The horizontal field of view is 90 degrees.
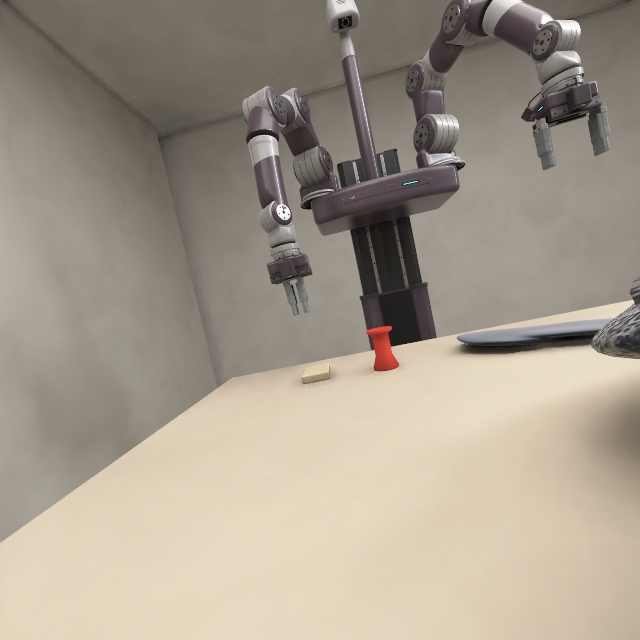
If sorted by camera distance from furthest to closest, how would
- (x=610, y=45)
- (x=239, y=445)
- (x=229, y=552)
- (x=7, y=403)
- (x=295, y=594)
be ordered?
(x=610, y=45) → (x=7, y=403) → (x=239, y=445) → (x=229, y=552) → (x=295, y=594)

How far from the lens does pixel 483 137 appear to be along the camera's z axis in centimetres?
286.8

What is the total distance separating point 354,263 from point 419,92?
214.9cm

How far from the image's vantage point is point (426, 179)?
89.2cm

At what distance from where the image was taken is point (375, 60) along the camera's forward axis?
2.729 metres

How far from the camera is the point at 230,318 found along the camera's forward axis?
3232 mm

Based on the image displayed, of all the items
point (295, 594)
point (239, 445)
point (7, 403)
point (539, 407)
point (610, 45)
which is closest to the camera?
point (295, 594)

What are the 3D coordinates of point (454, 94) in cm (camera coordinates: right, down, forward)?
(120.4, -201.9, 286.2)

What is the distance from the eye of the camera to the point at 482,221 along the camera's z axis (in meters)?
2.928

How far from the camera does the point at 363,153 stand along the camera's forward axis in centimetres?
107.9

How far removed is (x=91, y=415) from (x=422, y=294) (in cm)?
178.3

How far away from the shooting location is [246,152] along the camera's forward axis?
3079mm

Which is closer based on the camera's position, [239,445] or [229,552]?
[229,552]

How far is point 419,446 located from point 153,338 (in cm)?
241.6

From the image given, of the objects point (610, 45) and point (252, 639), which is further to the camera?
point (610, 45)

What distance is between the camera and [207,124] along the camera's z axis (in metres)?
3.093

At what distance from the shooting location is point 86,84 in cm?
219.7

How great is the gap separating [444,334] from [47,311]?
2931 millimetres

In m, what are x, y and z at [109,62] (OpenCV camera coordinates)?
(-1.445, -1.768, 2.194)

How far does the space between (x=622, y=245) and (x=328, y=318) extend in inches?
106.09

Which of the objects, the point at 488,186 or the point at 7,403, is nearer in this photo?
the point at 7,403

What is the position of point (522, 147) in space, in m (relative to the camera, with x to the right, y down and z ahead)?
(1.802, -1.535, 2.845)

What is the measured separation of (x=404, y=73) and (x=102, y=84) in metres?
2.477
